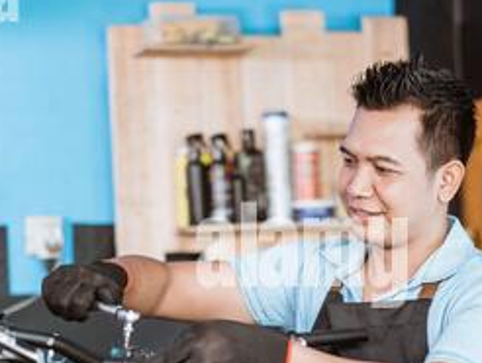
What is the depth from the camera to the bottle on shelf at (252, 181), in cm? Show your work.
Opposite edges: (248, 128), (252, 221)
Actual span across the view ≈ 26.2 cm
Span in pixels = √((252 - 248)² + (221 - 128)²) = 93 px
Focal length ≈ 1310 px
Depth = focal length × actual span / span in pixels = 1310 × 26.2 / 93 = 369.1 cm
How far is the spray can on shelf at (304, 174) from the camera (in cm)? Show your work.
Opposite edges: (305, 140), (306, 201)
Actual span across the view ≈ 17.6 cm
Span in pixels = √((306 - 305)² + (201 - 140)²) = 61 px
Depth = focal length × actual span / span in pixels = 1310 × 17.6 / 61 = 378.0 cm
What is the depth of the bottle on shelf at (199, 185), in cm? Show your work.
Opposite edges: (195, 133), (198, 224)
Actual span across the view ≈ 25.2 cm
Span in pixels = √((198 - 195)² + (224 - 133)²) = 91 px
Depth = focal length × actual span / span in pixels = 1310 × 25.2 / 91 = 362.8 cm
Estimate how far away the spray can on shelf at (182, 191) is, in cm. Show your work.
Opposite edges: (179, 147), (182, 228)
Actual span across the view ≈ 22.7 cm
Span in pixels = √((182 - 179)² + (228 - 147)²) = 81 px
Depth = focal length × actual span / span in pixels = 1310 × 22.7 / 81 = 367.1 cm
